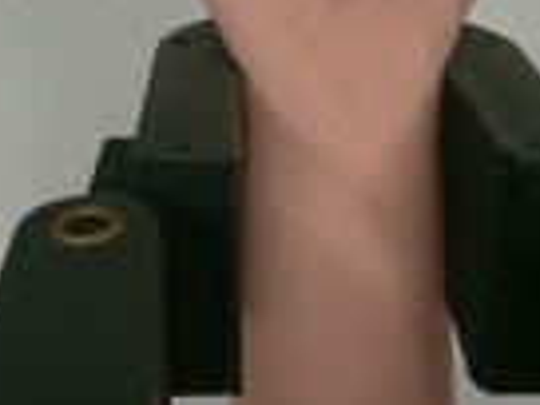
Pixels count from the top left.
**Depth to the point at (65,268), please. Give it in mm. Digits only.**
67

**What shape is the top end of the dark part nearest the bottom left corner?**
Its top end is rounded.

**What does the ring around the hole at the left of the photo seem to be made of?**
It seems to be made of a brass-coloured metal.

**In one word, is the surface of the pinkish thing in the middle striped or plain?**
Plain

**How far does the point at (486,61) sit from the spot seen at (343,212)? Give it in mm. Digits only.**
22

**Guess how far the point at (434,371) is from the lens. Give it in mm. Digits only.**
91

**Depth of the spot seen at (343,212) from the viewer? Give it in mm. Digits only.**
86

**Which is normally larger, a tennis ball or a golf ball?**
A tennis ball

